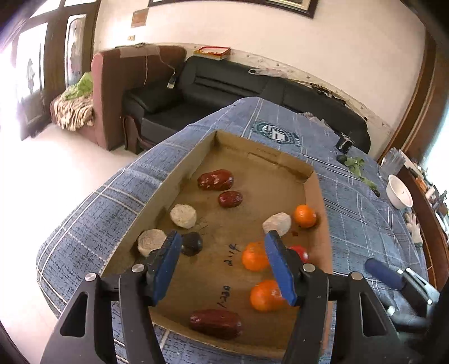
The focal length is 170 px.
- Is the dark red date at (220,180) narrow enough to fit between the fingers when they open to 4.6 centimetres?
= yes
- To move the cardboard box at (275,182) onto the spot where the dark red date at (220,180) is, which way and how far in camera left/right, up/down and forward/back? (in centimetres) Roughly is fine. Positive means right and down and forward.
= (-9, +0, -6)
